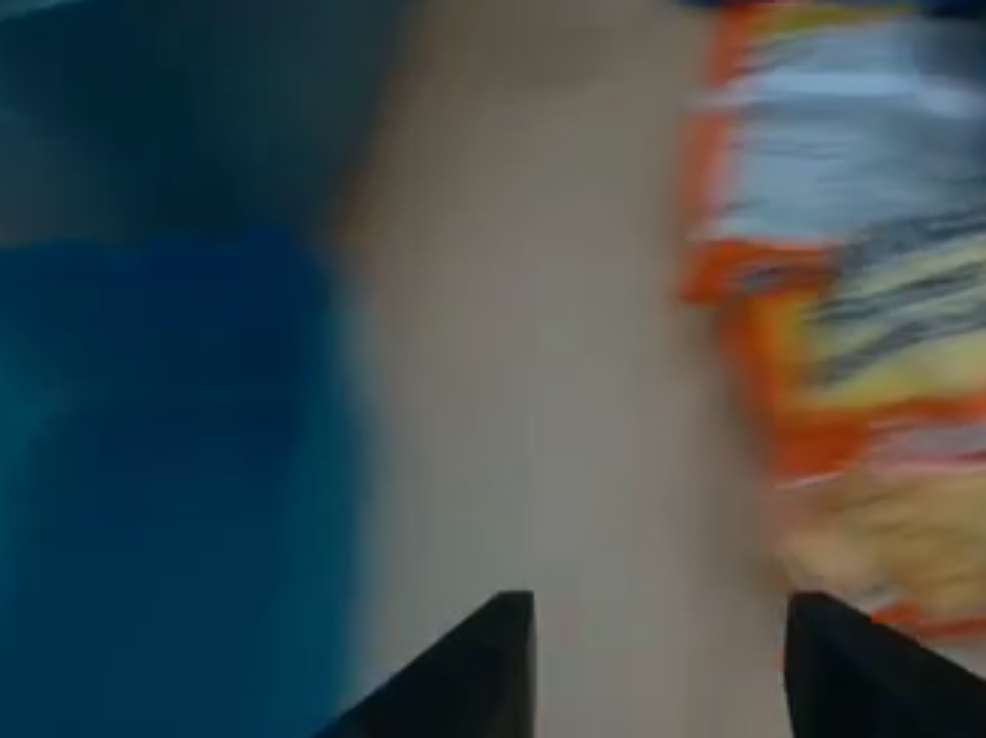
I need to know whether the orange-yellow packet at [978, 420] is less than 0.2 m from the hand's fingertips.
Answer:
Yes
